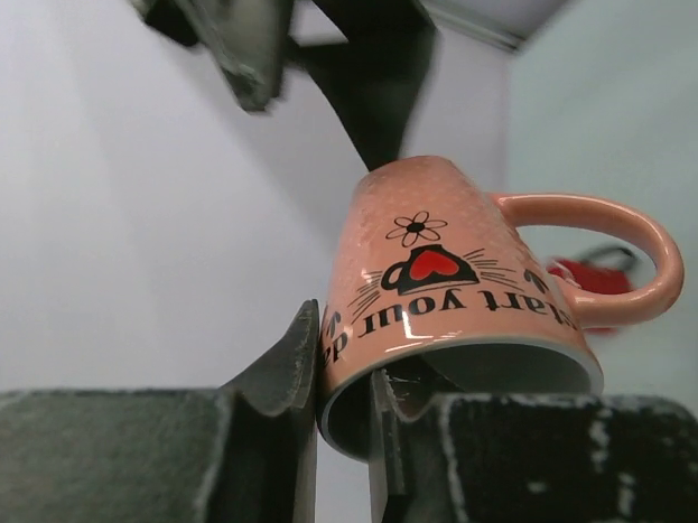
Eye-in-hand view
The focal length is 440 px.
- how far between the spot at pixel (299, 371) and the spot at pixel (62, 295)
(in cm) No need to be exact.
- Roughly 59 centimeters
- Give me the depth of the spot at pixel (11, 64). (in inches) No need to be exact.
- Roughly 24 inches
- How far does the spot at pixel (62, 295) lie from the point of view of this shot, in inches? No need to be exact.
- Roughly 22 inches
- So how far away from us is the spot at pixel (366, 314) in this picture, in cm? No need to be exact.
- Roughly 10 centimeters
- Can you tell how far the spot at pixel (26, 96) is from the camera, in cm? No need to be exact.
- Roughly 60 centimeters
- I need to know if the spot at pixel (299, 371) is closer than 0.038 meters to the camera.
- No
